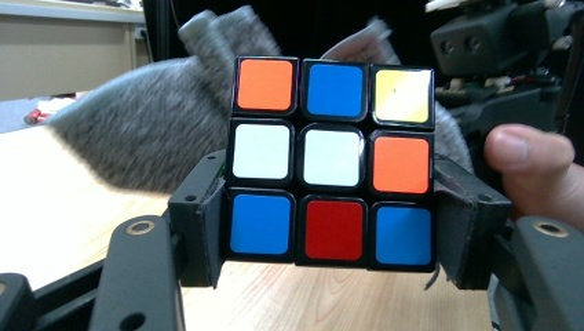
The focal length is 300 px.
Query: From this vantage point, how far off is the cloth @ (150,130) (m)?
Result: roughly 0.133 metres
Query: From the camera's viewpoint, is pixel (460,163) closer in than pixel (26,22)?
Result: yes
Query: Depth of pixel (81,48) from the viewer (m)?
Result: roughly 1.497 metres
Query: From where this photo was taken, how far away is pixel (537,115) (m)?
Result: roughly 0.145 metres
Query: Give me the range from the camera to pixel (493,135). In m, please.
Result: roughly 0.132 metres
Query: Answer this for the image: pixel (80,47) closer to the camera than pixel (248,173)?
Result: no
